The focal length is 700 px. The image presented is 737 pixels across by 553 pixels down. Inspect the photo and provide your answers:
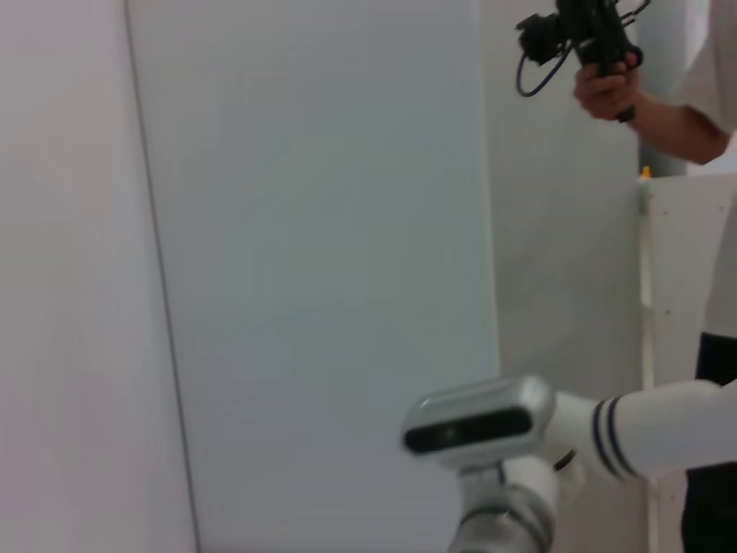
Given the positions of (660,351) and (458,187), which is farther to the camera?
(660,351)

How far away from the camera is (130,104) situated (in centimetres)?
78.6

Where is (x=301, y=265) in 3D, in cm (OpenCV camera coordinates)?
(-6.9, -1.7, 80.8)

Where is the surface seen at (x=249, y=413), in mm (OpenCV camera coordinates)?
(-134, 160, 845)

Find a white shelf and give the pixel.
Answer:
(685, 265)

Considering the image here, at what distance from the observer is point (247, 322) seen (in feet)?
2.709

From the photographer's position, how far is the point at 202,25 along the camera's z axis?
2.540 ft

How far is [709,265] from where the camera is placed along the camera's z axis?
1.637 meters

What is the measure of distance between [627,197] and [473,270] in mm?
1079

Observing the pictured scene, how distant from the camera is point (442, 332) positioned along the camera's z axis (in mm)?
805

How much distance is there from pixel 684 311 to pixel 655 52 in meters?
0.756

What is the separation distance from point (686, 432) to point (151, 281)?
57.4 centimetres

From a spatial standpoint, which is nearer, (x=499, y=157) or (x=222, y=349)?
(x=222, y=349)

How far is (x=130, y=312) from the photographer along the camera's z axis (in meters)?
0.762

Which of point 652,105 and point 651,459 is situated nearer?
point 651,459

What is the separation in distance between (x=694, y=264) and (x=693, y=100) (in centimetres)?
69.6

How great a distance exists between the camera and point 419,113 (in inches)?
30.28

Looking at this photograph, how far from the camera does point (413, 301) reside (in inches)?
31.60
